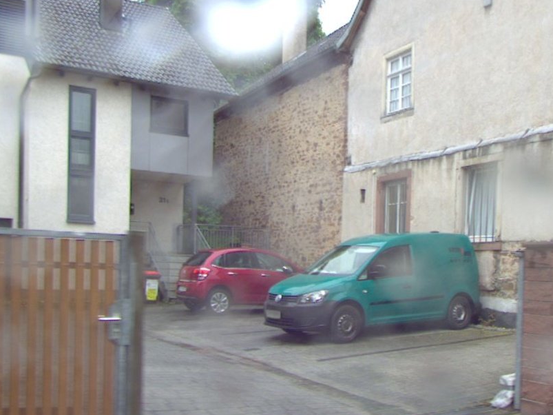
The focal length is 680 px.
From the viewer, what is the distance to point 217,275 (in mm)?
15630

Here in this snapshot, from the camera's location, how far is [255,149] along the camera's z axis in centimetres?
2302

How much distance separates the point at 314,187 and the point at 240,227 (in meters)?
5.29

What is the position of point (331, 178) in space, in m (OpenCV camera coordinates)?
(1.51, -0.73, 18.52)

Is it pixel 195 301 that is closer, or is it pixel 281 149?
pixel 195 301

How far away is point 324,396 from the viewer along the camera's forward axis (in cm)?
715

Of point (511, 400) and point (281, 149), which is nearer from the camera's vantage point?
point (511, 400)

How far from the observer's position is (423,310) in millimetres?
12128

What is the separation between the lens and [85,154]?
61.1 ft

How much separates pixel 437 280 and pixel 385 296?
1321mm

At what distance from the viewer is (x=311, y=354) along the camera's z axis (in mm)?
9590

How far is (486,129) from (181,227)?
13707 millimetres

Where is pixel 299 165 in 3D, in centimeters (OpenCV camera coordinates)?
(67, -117, 2029)

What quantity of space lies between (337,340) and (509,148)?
16.2ft

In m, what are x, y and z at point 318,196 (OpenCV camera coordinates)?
(1.18, -0.30, 19.06)

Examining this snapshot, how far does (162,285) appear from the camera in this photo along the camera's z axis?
1876 cm

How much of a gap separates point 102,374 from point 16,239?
14.7 metres

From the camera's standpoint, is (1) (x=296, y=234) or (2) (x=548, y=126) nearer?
(2) (x=548, y=126)

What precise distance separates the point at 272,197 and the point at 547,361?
15.6 metres

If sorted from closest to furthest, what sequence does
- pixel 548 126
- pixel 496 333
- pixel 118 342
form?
pixel 118 342 → pixel 496 333 → pixel 548 126

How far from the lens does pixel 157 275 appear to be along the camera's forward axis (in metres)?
19.1

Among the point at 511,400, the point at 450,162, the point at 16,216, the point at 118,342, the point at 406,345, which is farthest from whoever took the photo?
the point at 16,216

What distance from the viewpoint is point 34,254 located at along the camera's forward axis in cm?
1757
